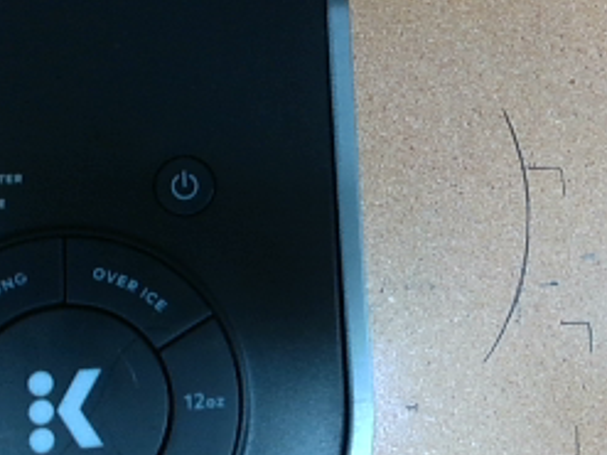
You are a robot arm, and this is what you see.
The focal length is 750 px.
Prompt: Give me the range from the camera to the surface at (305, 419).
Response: 14.9 centimetres

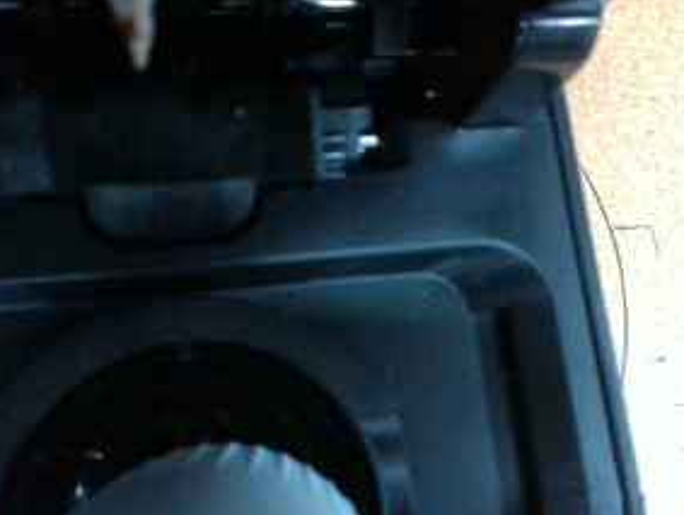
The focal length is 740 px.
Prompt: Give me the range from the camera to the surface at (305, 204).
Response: 10.2 centimetres

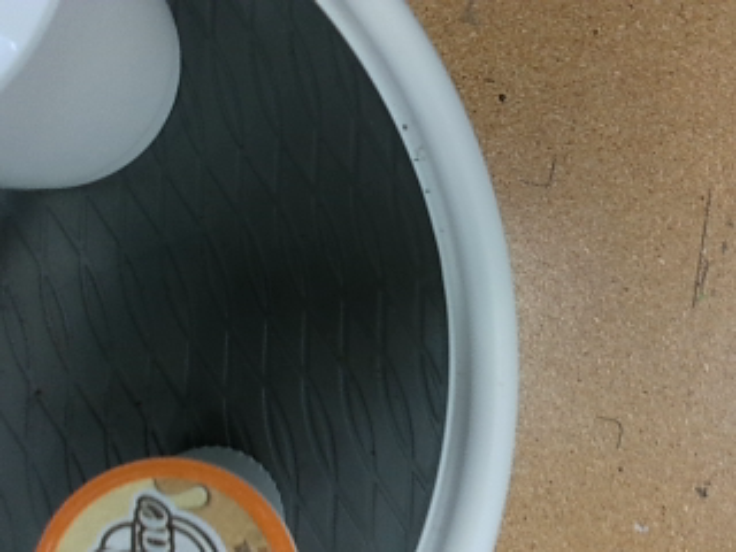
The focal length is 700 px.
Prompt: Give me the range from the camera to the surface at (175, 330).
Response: 17.5 centimetres

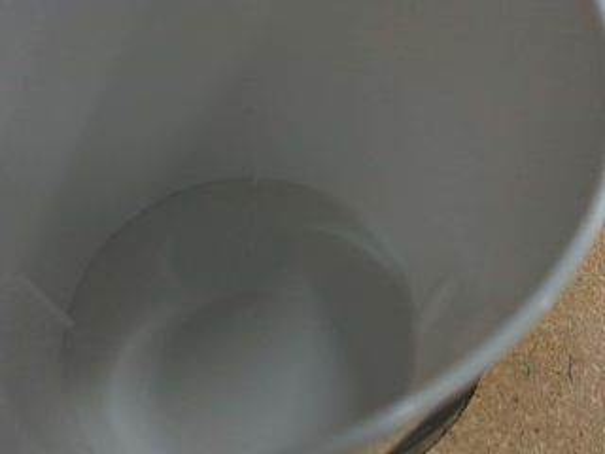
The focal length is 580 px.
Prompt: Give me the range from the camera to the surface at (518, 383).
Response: 17.6 centimetres

